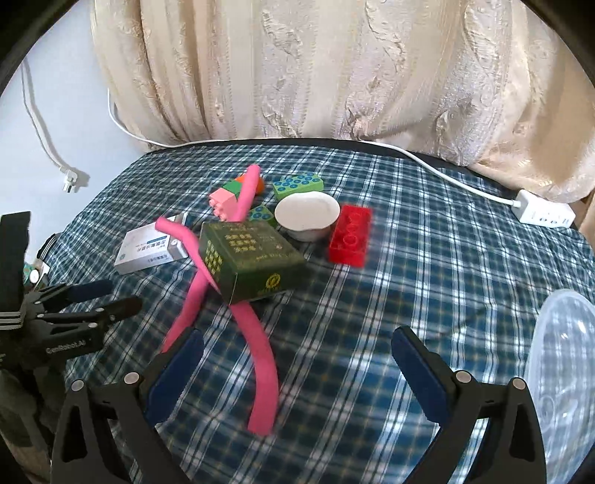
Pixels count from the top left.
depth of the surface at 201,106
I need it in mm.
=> Maybe 407 mm.
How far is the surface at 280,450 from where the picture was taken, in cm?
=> Close to 11.2 cm.
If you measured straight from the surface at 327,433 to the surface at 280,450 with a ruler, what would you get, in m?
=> Approximately 0.034 m.
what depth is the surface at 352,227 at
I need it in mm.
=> Looks like 208 mm.
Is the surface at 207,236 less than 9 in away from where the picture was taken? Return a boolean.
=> True
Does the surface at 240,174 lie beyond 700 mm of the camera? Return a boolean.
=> False
